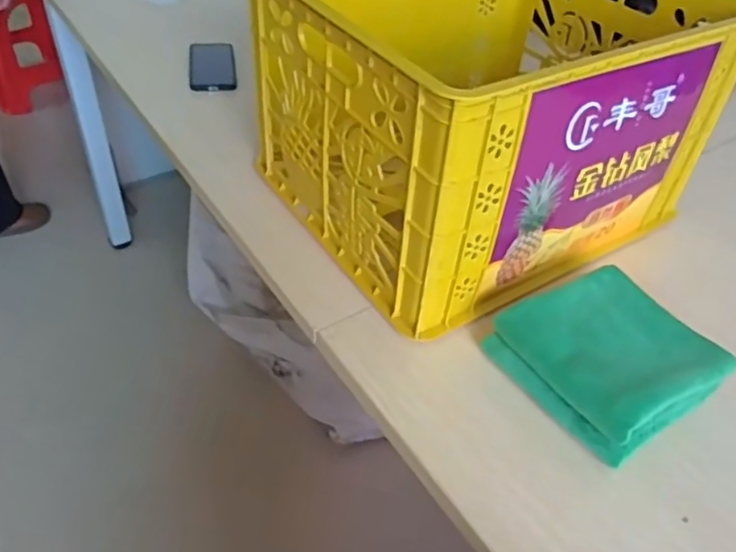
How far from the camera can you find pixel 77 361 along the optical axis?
2.225 metres

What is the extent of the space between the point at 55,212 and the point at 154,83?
55.7cm

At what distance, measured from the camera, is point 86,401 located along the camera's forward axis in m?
2.225

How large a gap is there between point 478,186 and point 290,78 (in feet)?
0.917

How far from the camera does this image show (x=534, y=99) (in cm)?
51.6

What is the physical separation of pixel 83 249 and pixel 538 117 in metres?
1.979

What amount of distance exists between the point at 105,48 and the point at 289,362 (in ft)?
3.893

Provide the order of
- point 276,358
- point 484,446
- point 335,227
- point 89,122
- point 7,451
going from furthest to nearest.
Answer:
1. point 7,451
2. point 89,122
3. point 276,358
4. point 335,227
5. point 484,446

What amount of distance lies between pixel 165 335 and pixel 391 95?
1.914 m

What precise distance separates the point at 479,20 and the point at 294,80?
0.449 metres

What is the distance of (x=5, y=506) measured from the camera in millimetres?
2183

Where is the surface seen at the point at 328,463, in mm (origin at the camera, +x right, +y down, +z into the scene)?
(-92, 444, 1545)

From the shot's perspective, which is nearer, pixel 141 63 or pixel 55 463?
pixel 141 63

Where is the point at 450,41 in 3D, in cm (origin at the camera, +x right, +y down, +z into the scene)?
(13.6, -38.5, 100.3)

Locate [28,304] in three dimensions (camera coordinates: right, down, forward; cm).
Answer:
(-113.4, 8.9, 216.7)

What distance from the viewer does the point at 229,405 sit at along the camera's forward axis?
69.97 inches

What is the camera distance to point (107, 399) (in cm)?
224.4

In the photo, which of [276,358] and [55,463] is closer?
[276,358]

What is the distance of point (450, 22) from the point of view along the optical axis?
3.215 ft

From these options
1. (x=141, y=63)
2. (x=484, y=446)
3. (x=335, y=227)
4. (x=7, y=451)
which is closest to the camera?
(x=484, y=446)

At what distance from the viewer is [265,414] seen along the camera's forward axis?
1.740 metres

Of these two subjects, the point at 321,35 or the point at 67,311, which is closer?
the point at 321,35

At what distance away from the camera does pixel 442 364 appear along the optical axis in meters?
0.638
